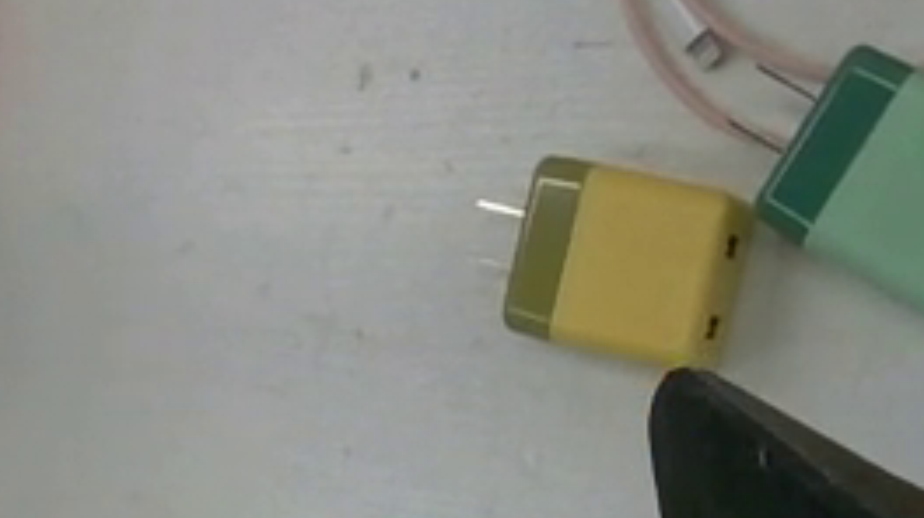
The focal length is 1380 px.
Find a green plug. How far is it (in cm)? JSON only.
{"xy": [904, 180], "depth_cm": 26.5}
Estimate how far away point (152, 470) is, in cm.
39.0
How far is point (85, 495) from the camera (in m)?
0.40
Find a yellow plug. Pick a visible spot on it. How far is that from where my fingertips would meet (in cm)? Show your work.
Where the fingertips would meet: at (284, 401), depth ≈ 14.9 cm
Yellow plug: at (631, 257), depth ≈ 29.4 cm
Forward = object depth − fingertip depth = 29.4 − 14.9 = 14.5 cm
Right of the fingertips ≈ 7.3 cm
Down from the fingertips ≈ -1.3 cm
Distance = √(forward² + right² + down²) = √(14.5² + 7.3² + (-1.3)²) = 16.3 cm
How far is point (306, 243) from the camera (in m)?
0.37
